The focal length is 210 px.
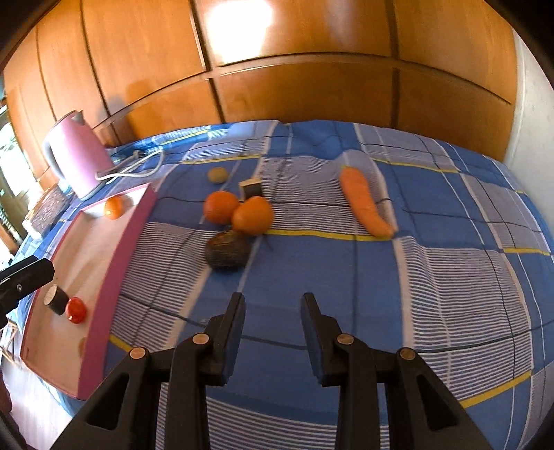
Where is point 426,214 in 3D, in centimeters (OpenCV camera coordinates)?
(18.0, -3.1, 19.9)

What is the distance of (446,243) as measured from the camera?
0.17 m

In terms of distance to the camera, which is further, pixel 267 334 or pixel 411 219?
pixel 411 219

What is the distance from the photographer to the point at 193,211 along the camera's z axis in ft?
0.86

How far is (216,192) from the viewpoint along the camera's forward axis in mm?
223

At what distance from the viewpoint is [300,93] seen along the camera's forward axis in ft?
1.20

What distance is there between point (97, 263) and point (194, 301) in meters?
0.18

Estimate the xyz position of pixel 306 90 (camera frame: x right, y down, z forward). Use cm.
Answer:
(7.3, -31.4, 35.7)

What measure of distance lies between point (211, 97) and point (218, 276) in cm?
43.4

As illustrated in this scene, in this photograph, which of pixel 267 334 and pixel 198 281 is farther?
pixel 198 281

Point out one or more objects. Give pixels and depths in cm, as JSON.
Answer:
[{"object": "bed", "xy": [432, 276], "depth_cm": 14.9}, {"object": "oranges", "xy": [239, 210], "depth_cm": 20.3}]

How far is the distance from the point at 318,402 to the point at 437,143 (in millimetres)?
465

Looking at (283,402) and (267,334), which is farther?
(267,334)

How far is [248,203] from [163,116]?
0.46 meters

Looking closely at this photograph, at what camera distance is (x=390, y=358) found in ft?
0.21

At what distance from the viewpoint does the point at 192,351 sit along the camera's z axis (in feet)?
0.22

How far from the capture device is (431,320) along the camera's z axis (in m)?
0.12

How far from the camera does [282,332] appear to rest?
0.472ft
